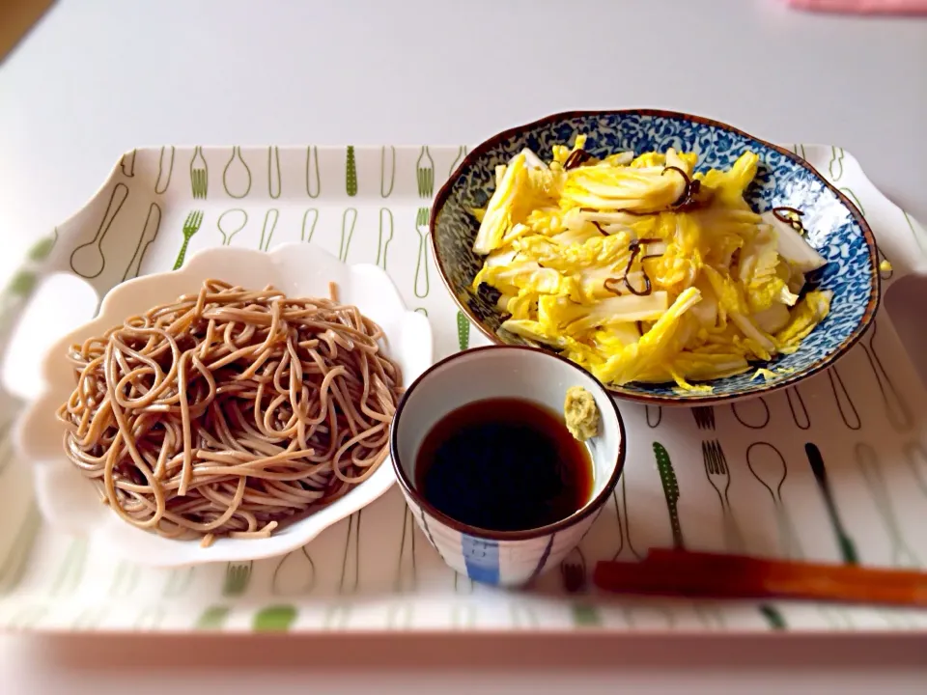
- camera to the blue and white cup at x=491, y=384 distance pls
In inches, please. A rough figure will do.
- 12 in
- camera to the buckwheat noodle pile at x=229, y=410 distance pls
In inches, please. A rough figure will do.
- 13 in
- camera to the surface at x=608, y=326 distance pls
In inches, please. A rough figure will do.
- 13 in
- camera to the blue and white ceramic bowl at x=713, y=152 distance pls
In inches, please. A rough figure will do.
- 16 in
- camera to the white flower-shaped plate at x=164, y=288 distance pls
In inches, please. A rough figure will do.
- 14 in
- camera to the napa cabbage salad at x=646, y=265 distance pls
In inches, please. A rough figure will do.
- 14 in
